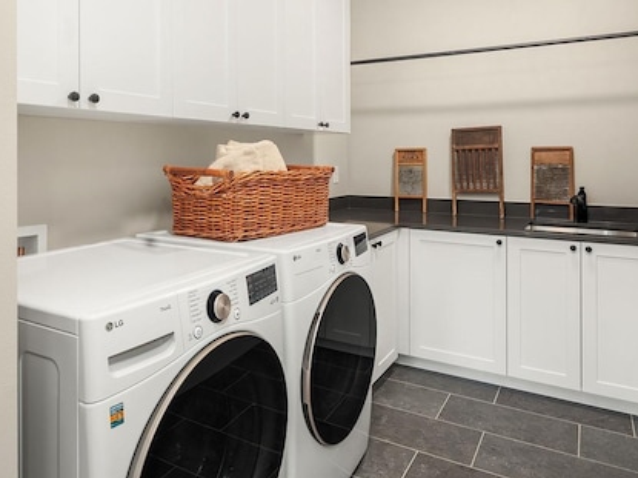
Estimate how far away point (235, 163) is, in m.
1.87
